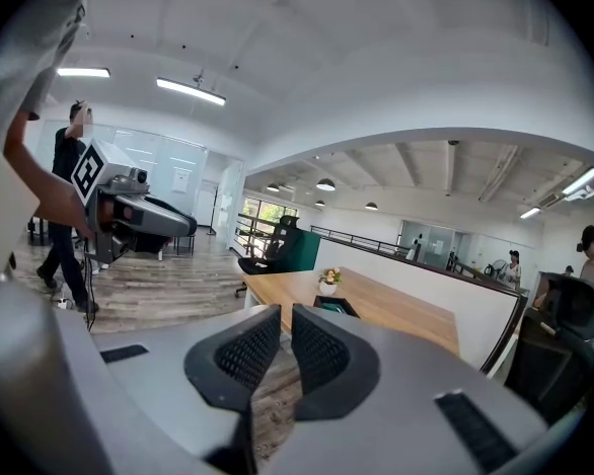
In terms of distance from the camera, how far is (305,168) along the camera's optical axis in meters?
5.999

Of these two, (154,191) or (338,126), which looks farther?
(154,191)

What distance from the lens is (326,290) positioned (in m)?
0.801

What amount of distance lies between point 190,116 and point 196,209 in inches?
85.32

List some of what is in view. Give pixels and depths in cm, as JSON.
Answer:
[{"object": "tissue box", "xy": [332, 306], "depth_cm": 54.3}]

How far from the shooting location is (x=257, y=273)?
5.598ft

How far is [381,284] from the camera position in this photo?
1.176 meters

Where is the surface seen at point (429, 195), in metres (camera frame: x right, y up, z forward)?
(4.919, 1.480, 4.550)

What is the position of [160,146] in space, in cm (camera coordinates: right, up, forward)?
(-294.4, 195.0, 228.1)

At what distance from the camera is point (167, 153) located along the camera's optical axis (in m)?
2.431

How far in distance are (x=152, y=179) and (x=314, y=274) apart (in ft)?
12.348

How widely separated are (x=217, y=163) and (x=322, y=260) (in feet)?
14.701

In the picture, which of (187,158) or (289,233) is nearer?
(289,233)

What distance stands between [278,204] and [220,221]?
258.2cm

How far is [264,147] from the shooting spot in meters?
3.259

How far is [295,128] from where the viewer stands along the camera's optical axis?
240.1cm

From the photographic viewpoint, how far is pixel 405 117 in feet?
3.511

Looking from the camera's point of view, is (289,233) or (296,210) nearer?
(289,233)
